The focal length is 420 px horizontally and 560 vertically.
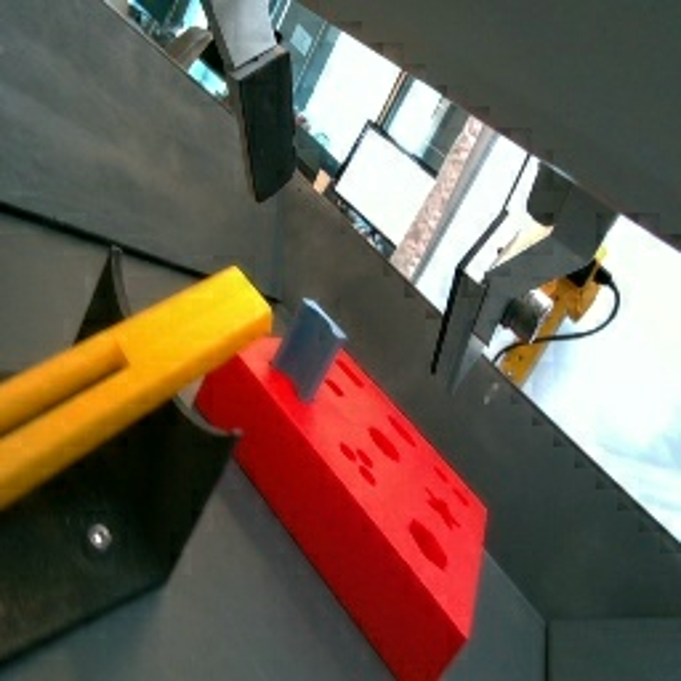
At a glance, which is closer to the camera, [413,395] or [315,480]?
[315,480]

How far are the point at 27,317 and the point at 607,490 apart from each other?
1.935 feet

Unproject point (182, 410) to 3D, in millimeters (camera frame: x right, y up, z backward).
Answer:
(-73, -26, -202)

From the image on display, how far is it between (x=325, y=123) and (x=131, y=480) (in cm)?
402.7

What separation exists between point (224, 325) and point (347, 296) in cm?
43.9

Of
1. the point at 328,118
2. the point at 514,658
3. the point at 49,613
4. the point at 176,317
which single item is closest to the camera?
the point at 49,613

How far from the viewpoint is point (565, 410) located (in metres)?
0.611

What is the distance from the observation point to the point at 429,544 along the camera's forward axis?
0.318m

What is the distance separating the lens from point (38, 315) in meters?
0.284

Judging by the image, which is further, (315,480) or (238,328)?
(315,480)

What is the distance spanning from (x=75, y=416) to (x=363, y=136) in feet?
8.513

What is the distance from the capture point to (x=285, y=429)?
300 millimetres

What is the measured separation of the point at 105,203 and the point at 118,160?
44 mm

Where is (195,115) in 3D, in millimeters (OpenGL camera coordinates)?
(-183, 225, -550)

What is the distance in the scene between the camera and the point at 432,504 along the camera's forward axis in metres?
0.380

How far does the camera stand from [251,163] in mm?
153

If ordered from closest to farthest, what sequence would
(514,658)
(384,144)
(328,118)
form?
(514,658), (384,144), (328,118)

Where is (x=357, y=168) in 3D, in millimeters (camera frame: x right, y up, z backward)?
(155, 788, -2542)

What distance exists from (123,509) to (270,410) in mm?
115

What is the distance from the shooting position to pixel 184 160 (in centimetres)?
52.4

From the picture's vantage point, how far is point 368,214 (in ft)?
8.130

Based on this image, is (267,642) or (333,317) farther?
(333,317)

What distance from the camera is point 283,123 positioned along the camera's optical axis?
6.02 inches
